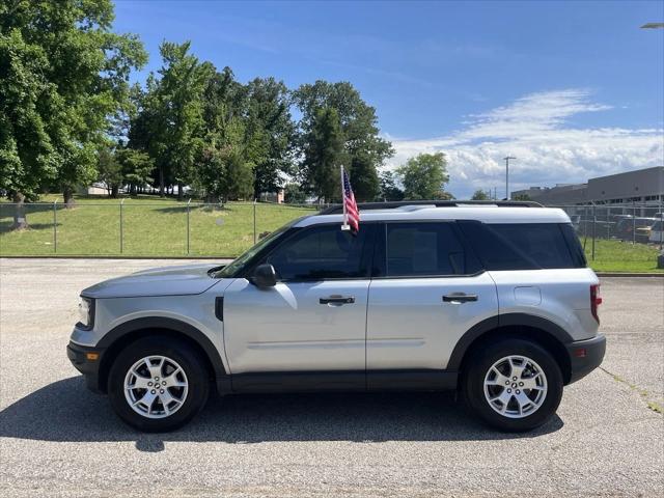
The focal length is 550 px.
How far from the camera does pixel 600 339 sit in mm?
4488

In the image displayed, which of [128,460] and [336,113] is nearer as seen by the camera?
[128,460]

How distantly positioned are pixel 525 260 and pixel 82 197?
64665mm

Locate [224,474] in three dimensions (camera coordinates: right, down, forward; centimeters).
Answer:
(-72, 151, 366)

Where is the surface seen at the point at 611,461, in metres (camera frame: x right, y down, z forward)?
(1.98, 1.51, 3.88)

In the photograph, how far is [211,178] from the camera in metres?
42.5

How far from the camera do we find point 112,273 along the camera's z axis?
16828mm

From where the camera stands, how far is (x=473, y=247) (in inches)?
178

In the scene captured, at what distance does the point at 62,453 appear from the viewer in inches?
157

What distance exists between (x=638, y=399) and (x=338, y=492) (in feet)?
10.8

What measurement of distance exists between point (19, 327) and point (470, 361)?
23.0ft

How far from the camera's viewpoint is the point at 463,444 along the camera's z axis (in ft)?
13.7

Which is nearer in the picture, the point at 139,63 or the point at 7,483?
the point at 7,483

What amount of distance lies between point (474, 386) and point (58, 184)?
3318 cm

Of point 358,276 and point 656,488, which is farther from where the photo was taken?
point 358,276

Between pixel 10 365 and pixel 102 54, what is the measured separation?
27.4 metres

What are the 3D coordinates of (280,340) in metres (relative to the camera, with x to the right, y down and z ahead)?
(-0.40, 0.72, 4.27)

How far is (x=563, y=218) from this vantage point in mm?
4613

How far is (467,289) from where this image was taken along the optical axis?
4336mm

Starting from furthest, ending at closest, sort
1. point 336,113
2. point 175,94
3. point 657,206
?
point 336,113 → point 175,94 → point 657,206

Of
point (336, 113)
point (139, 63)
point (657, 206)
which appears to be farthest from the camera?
point (336, 113)

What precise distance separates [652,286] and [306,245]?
1273 cm

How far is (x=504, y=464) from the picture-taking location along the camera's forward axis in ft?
12.6
